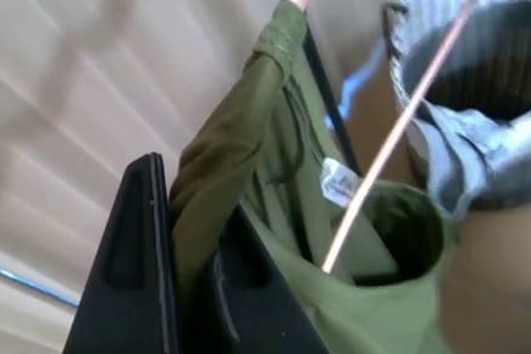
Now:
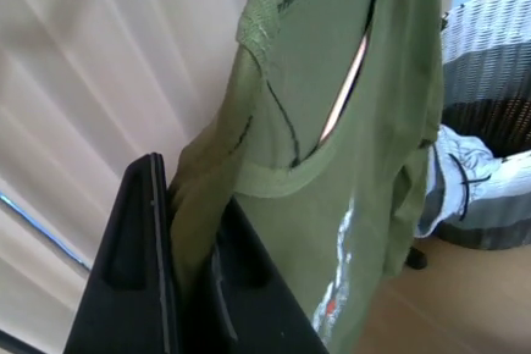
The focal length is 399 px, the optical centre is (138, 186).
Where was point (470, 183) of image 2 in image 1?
[485, 156]
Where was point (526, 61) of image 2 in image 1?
[490, 24]
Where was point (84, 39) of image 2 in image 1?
[78, 112]
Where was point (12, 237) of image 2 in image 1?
[48, 320]
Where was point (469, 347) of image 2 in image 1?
[526, 311]
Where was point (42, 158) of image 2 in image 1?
[61, 235]
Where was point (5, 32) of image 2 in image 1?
[2, 126]
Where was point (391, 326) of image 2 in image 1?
[441, 308]
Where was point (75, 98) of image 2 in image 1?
[80, 169]
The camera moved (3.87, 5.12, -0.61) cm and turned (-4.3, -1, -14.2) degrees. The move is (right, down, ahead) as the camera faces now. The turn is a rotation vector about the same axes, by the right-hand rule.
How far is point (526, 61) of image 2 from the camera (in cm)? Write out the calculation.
In image 1: (490, 24)
Lens distortion: small
With the camera's turn undone = (490, 24) rotated by (4.3, 1, 14.2) degrees = (546, 83)
Shift in y = 83 - 61 = 22 px
Pixels from centre = 83 - 186 = -103 px
Depth = (focal length · move down - pixels from centre · move ahead) / shift = (399 · 5.12 - (-103) · (-0.61)) / 22 = (2042.88 - 62.83) / 22 = 1980.05 / 22 = 90.0 cm
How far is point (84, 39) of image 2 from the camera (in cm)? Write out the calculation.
In image 1: (78, 112)
Lens distortion: small
With the camera's turn undone = (78, 112) rotated by (4.3, 1, 14.2) degrees = (108, 69)
Shift in y = 69 - 39 = 30 px
Pixels from centre = 69 - 186 = -117 px
Depth = (focal length · move down - pixels from centre · move ahead) / shift = (399 · 5.12 - (-117) · (-0.61)) / 30 = (2042.88 - 71.37) / 30 = 1971.51 / 30 = 65.7 cm
